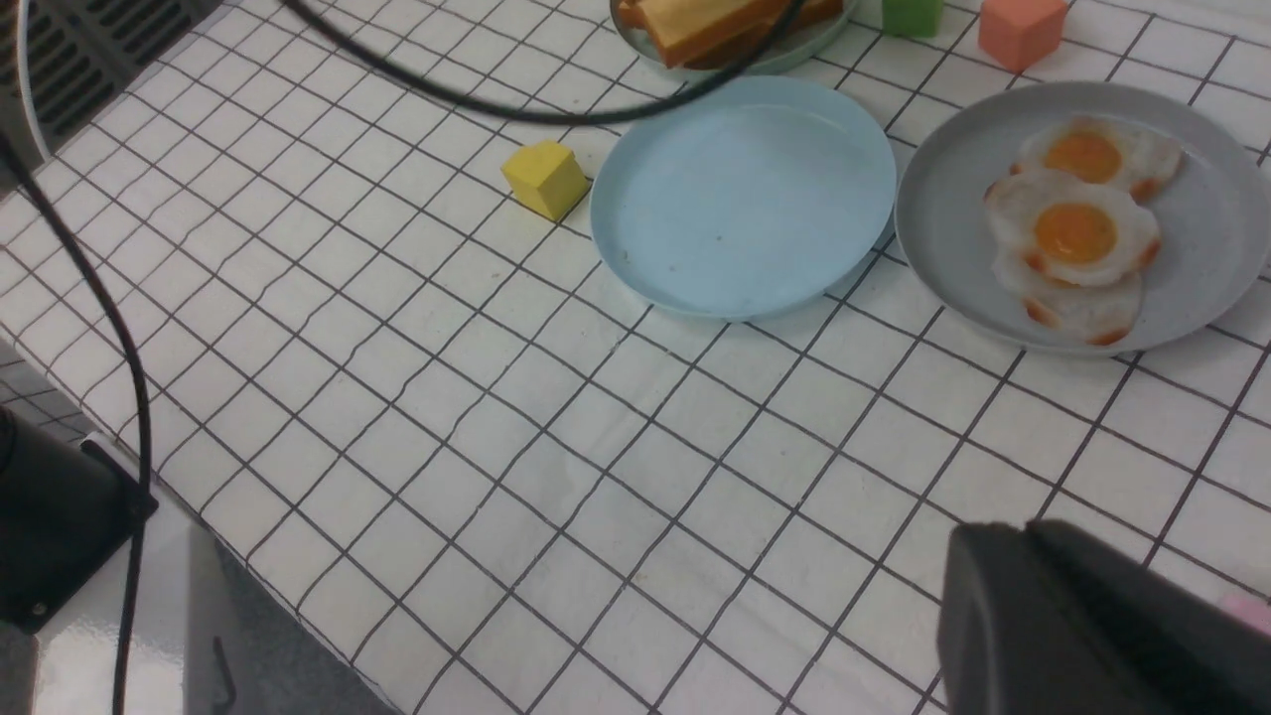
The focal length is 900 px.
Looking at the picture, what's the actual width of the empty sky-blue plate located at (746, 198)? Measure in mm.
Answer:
184
